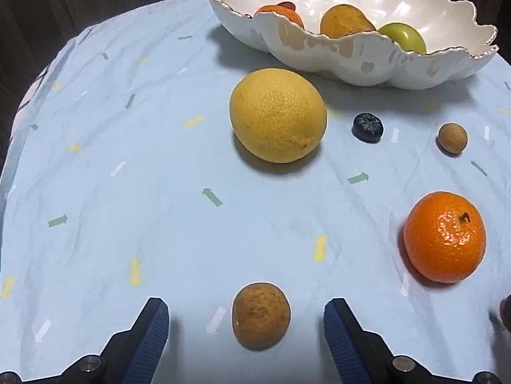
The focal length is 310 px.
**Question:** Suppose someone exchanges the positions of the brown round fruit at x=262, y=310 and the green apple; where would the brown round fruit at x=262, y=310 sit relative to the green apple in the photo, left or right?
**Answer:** right

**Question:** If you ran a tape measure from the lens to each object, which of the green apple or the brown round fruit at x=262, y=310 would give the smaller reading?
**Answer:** the brown round fruit

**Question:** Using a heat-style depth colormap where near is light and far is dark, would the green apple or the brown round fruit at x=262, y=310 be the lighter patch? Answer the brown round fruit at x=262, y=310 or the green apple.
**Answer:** the brown round fruit

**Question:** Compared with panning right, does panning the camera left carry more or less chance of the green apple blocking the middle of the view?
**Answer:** less

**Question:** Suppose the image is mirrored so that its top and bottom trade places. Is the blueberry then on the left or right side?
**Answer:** right

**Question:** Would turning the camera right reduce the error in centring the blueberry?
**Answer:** yes

